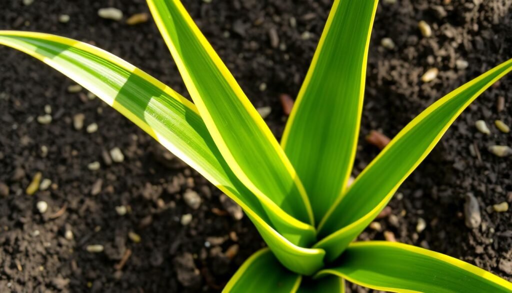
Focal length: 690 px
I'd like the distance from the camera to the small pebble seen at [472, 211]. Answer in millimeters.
374 millimeters
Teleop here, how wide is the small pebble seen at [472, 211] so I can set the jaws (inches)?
0.3 inches
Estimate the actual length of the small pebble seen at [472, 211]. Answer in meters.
0.019 meters
